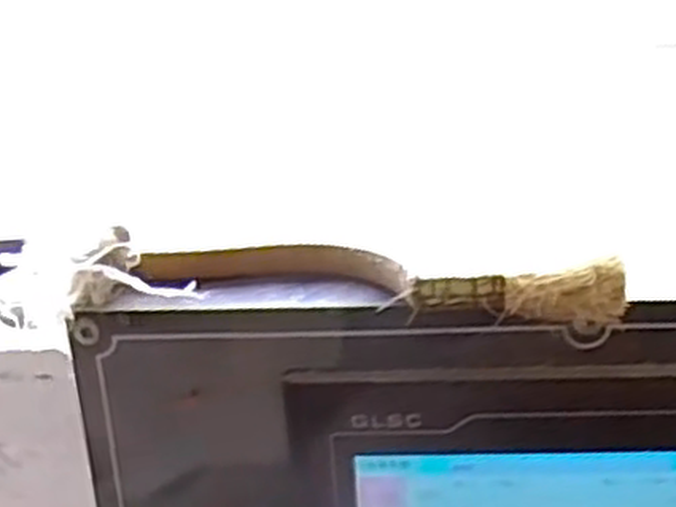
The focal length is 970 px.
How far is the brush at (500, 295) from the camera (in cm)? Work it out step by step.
Opposite edges: (136, 271), (626, 292)
Real span parallel to the image plane ≈ 17.7 cm
Apparent span = sqrt((626 - 136)^2 + (292 - 271)^2) = 490 px
Depth = focal length * real span / apparent span = 970 * 17.7 / 490 = 35.0 cm
